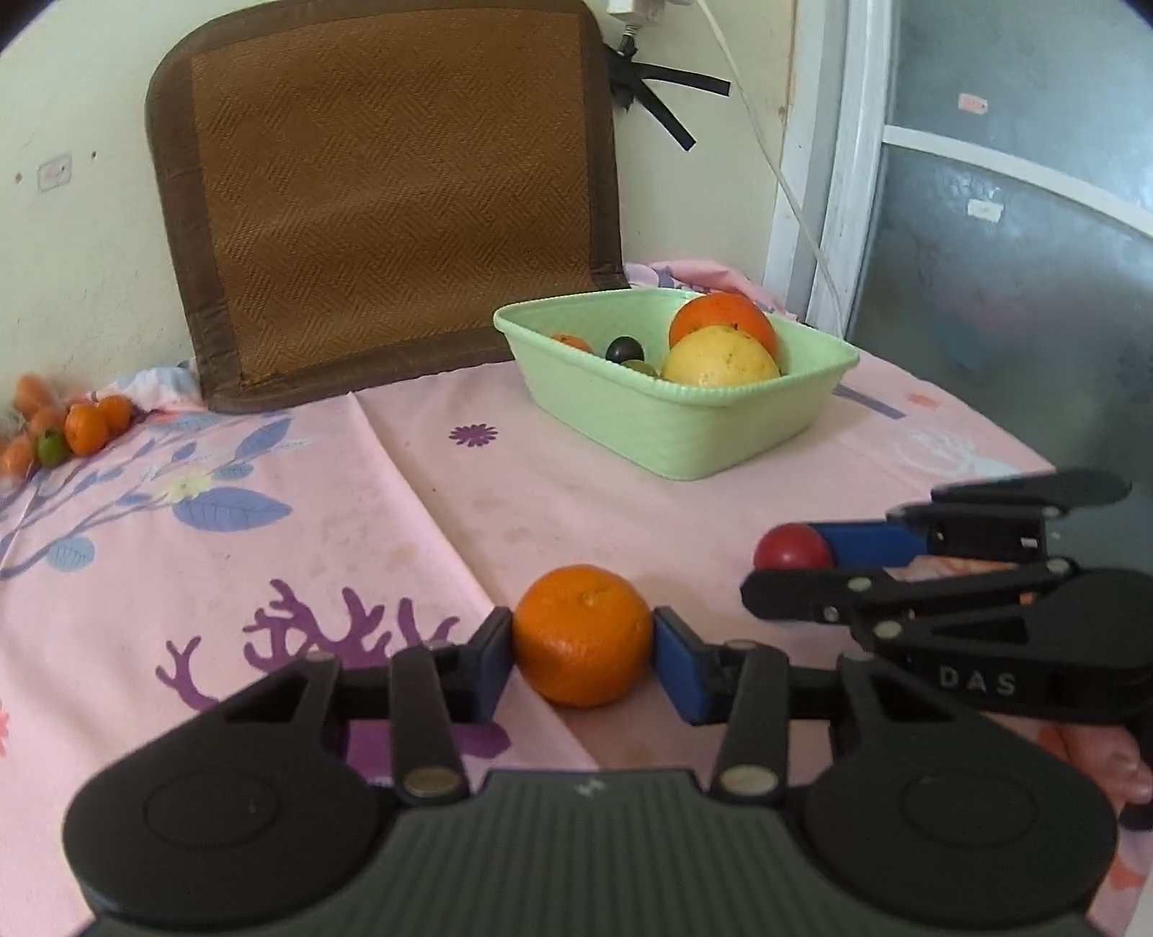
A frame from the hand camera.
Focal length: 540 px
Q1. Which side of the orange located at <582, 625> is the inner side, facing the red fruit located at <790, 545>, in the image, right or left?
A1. right

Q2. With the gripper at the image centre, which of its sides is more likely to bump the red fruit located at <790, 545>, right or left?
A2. right

